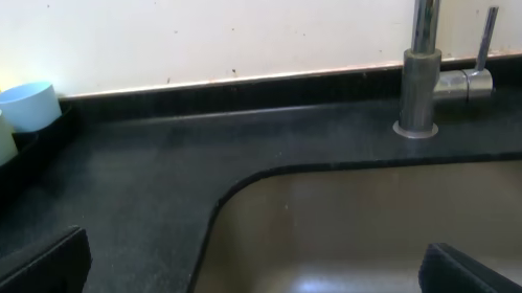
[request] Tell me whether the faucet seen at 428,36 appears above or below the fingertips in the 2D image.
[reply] above
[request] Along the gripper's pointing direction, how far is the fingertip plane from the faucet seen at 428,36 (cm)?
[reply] roughly 29.7 cm
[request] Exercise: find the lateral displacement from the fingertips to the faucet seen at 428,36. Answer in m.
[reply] 0.176 m right
